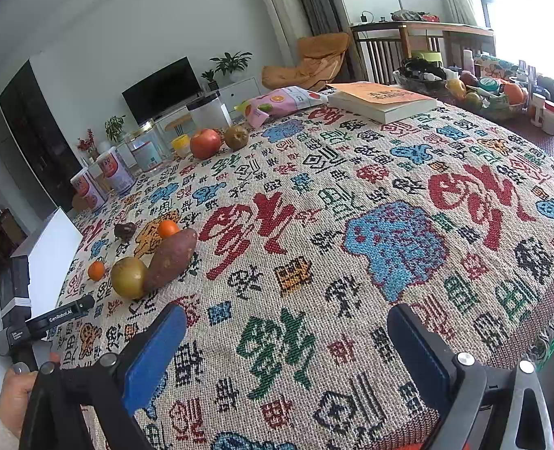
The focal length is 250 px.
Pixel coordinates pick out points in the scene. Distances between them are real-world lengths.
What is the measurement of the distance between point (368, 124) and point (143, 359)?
0.45 metres

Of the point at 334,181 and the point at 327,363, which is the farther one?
the point at 334,181

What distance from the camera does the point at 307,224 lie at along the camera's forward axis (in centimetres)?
25.8

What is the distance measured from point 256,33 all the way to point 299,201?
3.02 m

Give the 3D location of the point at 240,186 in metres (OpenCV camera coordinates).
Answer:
(-0.052, -0.056, 0.357)

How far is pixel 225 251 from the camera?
0.27 m

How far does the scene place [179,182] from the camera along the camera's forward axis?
470 millimetres

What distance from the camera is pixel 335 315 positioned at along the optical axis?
0.583 ft

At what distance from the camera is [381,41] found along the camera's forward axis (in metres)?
1.54

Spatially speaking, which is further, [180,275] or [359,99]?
[359,99]

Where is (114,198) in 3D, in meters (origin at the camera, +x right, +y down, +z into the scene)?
(-0.449, -0.076, 0.585)

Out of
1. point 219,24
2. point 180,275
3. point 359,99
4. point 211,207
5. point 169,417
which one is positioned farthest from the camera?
point 219,24

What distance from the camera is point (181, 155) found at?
23.01 inches

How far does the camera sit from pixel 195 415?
14.3 centimetres

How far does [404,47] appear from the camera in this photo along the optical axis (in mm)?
1326

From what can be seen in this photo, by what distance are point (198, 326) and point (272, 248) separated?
10.5cm

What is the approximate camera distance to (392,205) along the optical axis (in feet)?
0.78

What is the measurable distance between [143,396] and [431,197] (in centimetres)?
28.2

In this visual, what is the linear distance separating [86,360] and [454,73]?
1.13 m

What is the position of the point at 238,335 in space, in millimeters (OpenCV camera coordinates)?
(-32, 90, 189)

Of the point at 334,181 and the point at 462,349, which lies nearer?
the point at 462,349

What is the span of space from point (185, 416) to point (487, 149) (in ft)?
1.53

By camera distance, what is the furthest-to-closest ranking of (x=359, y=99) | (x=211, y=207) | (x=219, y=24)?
(x=219, y=24), (x=359, y=99), (x=211, y=207)
